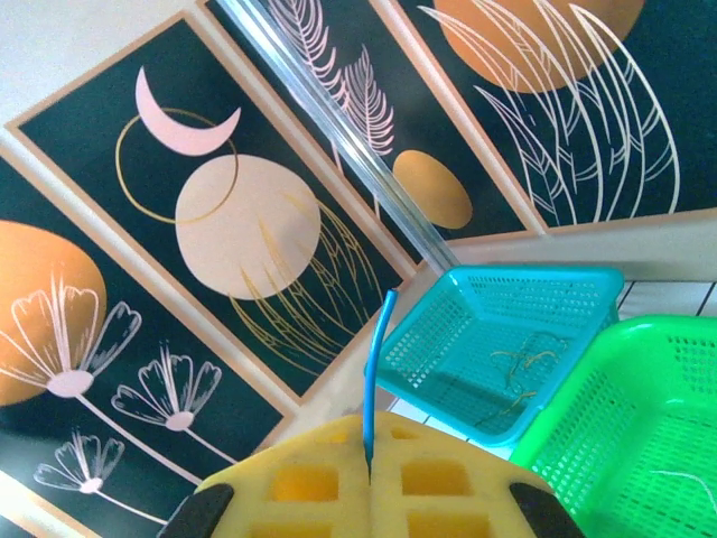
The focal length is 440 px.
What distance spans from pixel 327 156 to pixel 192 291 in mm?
349

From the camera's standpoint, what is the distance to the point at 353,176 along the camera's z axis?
0.860 meters

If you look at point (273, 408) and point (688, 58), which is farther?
point (273, 408)

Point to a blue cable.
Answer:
(373, 352)

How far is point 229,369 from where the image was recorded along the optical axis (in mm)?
755

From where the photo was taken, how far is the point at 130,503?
0.686 metres

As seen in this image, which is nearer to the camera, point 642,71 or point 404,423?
point 404,423

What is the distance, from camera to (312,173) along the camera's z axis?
2.704 ft

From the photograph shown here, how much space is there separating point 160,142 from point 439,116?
444 mm

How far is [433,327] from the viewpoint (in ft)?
2.583

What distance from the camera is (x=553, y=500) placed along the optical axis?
59mm

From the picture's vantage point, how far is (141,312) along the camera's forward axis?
69.6cm

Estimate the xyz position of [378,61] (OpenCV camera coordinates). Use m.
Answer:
(0.030, -0.317, 0.658)

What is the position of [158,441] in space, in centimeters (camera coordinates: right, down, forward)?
(-32.0, 26.8, 70.4)

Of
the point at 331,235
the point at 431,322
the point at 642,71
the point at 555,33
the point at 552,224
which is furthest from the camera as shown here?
the point at 331,235

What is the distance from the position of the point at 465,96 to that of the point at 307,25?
0.973 feet

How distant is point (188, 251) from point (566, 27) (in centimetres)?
60.6

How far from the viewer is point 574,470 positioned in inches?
17.23
